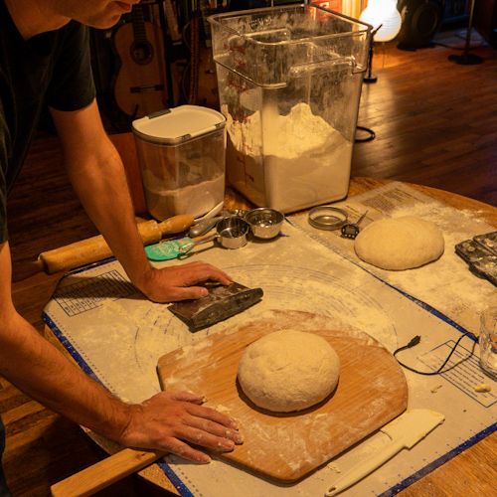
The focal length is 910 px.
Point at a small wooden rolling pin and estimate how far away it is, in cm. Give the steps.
Pixel: (101, 248)
Edges: (22, 271), (193, 218)
Size in the image = √((193 − 22)² + (271 − 218)²) = 179 px
Physical size ≈ 32.6 cm
Distance from the camera = focal length × physical size ÷ size in the image = 910 × 32.6 ÷ 179 = 165.7 cm
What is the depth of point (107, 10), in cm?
127.9
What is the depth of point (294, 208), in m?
1.807
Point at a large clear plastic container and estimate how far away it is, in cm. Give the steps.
Pixel: (290, 101)
Edges: (286, 6), (290, 211)
Size in the image = √((290 − 286)² + (211 − 6)²) = 205 px
Physical size ≈ 39.6 cm
Distance from the camera = focal length × physical size ÷ size in the image = 910 × 39.6 ÷ 205 = 175.8 cm
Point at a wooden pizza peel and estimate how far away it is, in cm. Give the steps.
Pixel: (272, 430)
Edges: (52, 487), (404, 377)
Size in the image = √((404 − 52)² + (487 − 377)²) = 369 px
Physical size ≈ 53.9 cm
Distance from the camera = focal length × physical size ÷ size in the image = 910 × 53.9 ÷ 369 = 132.9 cm
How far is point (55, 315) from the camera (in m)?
1.530
